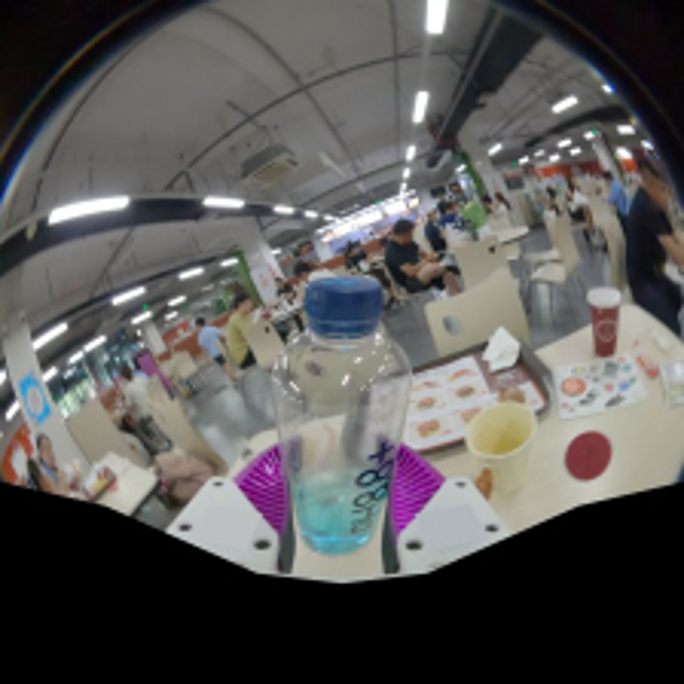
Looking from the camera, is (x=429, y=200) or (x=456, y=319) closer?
(x=456, y=319)

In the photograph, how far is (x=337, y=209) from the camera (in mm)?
6936

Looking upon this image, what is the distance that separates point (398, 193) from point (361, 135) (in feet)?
8.996

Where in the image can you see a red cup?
(603, 319)

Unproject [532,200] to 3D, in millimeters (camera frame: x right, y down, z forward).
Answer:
(4448, -3304, 4347)

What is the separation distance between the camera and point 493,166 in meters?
4.691

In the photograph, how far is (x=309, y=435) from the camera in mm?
88

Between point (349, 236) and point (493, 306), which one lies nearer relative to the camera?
point (493, 306)

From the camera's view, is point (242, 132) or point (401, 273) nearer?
point (401, 273)

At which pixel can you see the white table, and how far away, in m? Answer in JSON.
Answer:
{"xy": [535, 505], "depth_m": 0.216}

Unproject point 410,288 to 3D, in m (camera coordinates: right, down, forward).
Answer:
(0.666, -0.517, 2.568)

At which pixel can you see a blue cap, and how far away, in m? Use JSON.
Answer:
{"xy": [343, 303], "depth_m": 0.083}

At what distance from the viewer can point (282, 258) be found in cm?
718.0

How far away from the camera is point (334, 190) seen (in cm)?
652.1

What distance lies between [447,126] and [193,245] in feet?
21.849

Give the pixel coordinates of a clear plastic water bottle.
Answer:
[340, 398]

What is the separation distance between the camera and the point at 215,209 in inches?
155.90

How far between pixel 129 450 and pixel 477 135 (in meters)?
8.720

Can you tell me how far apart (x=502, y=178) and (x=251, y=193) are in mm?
6017

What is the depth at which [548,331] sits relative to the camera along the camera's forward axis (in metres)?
1.670

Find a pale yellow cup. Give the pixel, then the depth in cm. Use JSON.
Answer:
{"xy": [499, 447], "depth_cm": 30.6}

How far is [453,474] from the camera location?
0.344 m
